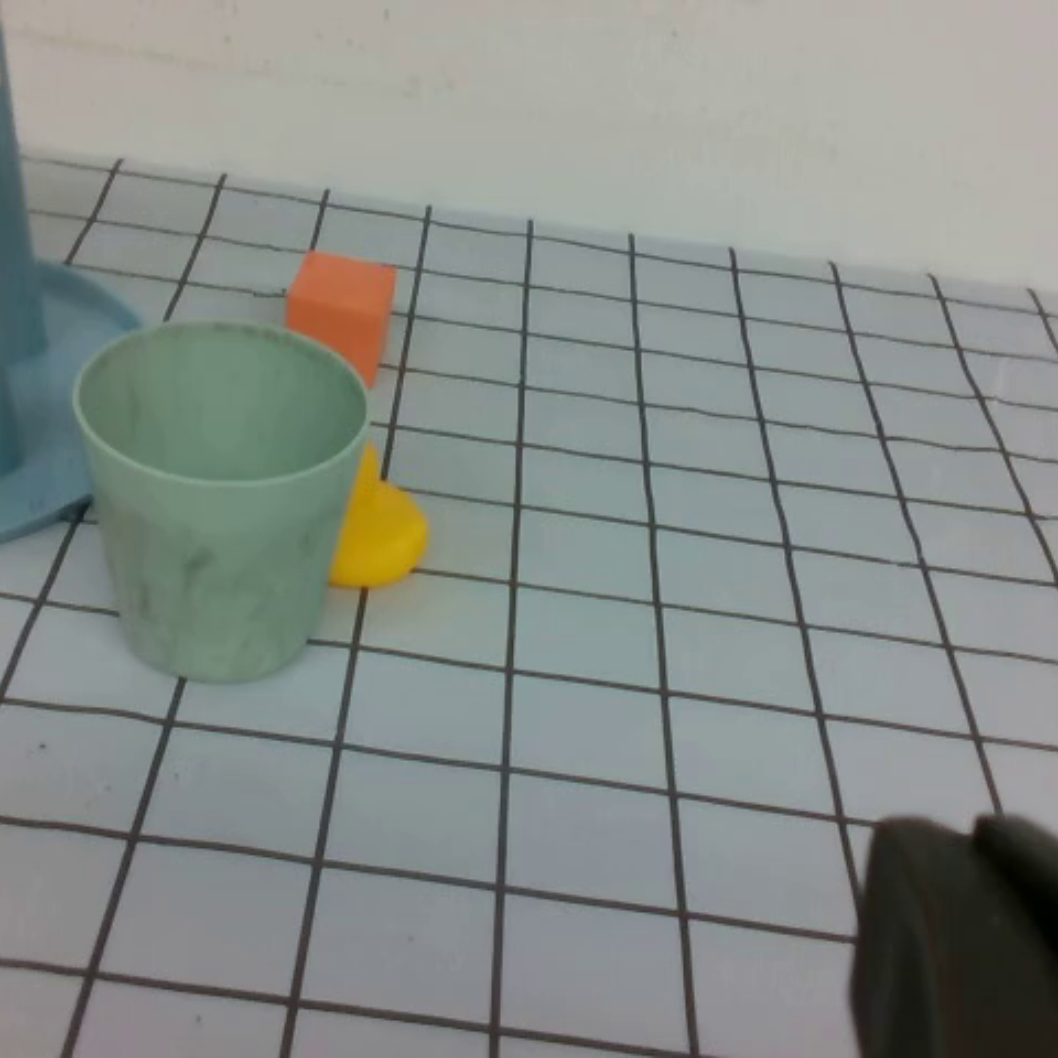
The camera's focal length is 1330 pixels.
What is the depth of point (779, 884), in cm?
34.0
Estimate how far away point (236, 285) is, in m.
0.502
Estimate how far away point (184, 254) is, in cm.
51.2
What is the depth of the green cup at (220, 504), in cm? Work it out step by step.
Actual size ≈ 9.9 cm
Opposite edges: (220, 322), (220, 679)
Apparent size = 679 − 322 = 357 px
Distance = focal length × actual size / apparent size = 1330 × 9.9 / 357 = 36.9 cm
